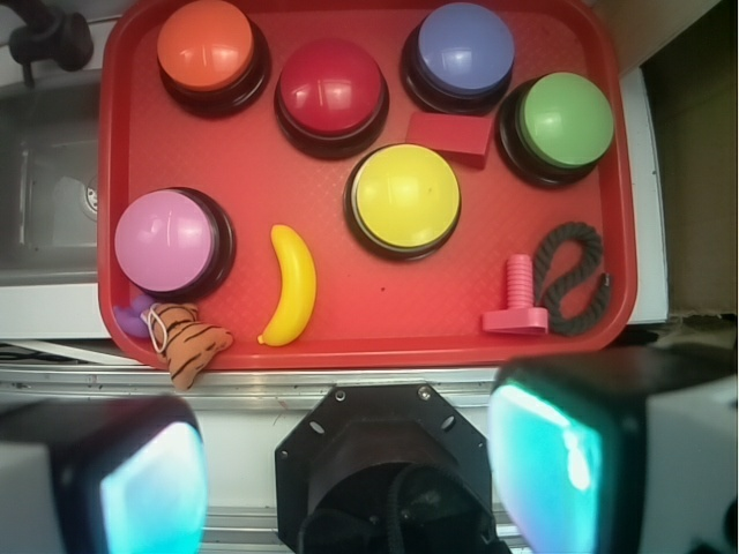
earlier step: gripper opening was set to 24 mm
- How much is the distance from the yellow button at pixel (407, 197) to point (407, 326)?
- Approx. 9.6cm
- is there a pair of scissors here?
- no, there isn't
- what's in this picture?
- a red tray holds six colorful round buttons, a toy banana, a pink bolt, a dark piece of rope, a red block and a tiger-striped toy, with parts of a gripper in the foreground.
- Estimate the distance from the camera to point (665, 324).
- Approx. 32.1cm
- Estimate how far the red tray at pixel (370, 301) lies from the flat red block at pixel (452, 140) in the physical scene.
- Approx. 13.6cm
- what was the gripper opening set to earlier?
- 24 mm
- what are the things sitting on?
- they're on a red tray next to a sink.
